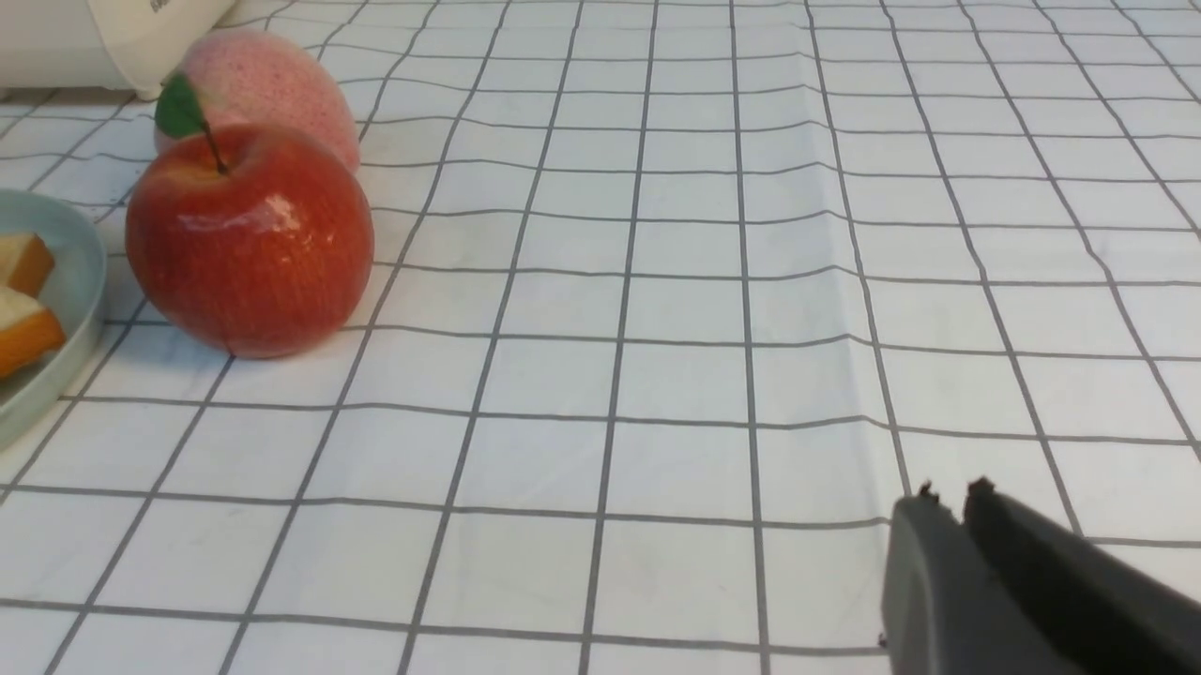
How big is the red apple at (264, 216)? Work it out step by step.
Real span ≈ 7.9 cm
Edges: (187, 333), (315, 140)
Span in pixels = √((315 − 187)² + (333 − 140)²) = 232 px
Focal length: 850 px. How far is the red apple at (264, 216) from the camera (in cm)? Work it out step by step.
Depth = focal length × real span ÷ span in pixels = 850 × 7.9 ÷ 232 = 28.9 cm
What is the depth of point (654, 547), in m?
0.252
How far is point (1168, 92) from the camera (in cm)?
43.2
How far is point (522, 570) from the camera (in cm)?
24.8
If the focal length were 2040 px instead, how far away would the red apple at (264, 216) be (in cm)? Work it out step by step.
Depth = focal length × real span ÷ span in pixels = 2040 × 7.9 ÷ 232 = 69.5 cm
